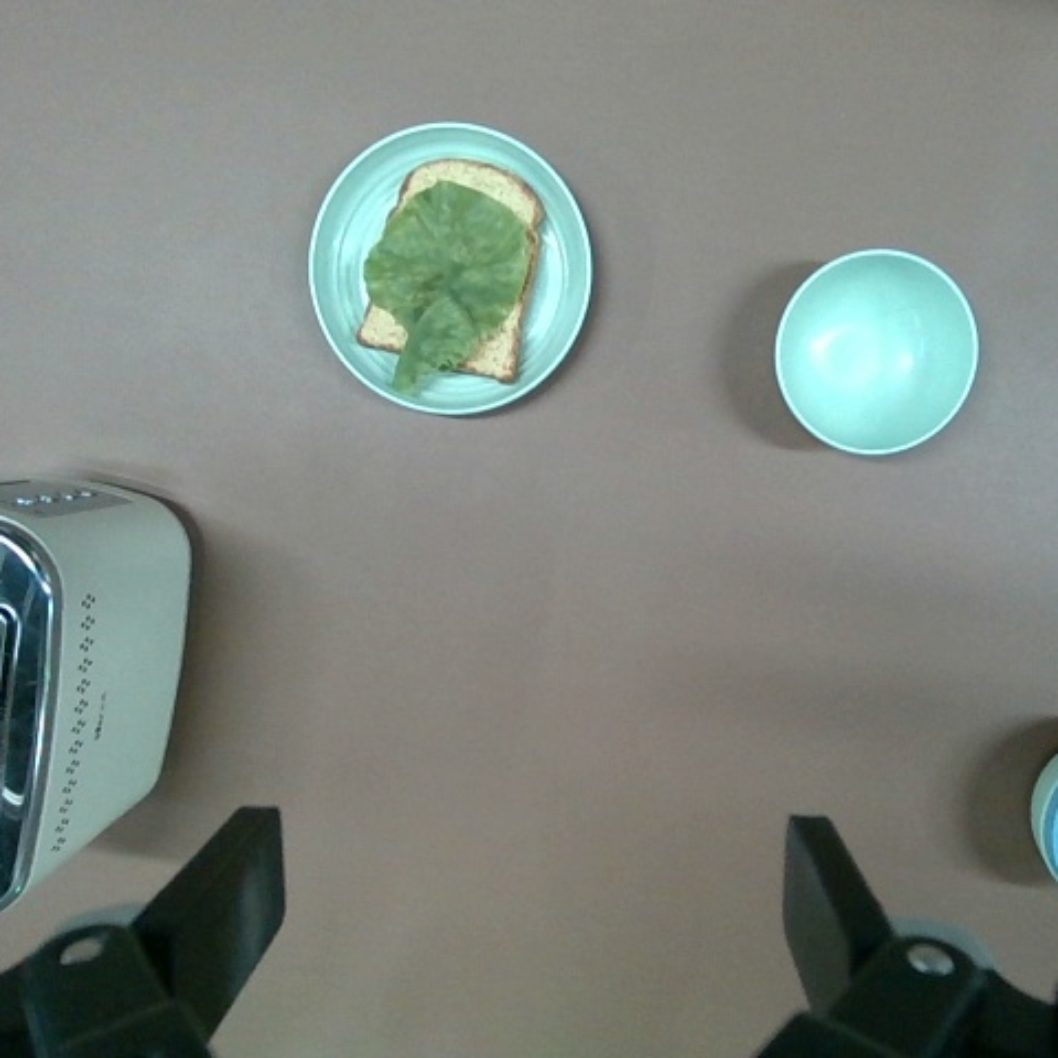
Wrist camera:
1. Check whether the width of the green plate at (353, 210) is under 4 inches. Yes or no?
no
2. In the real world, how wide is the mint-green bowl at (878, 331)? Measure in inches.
5.2 inches
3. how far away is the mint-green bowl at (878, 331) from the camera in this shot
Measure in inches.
23.9 inches
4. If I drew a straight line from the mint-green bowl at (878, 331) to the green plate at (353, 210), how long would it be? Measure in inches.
15.1 inches
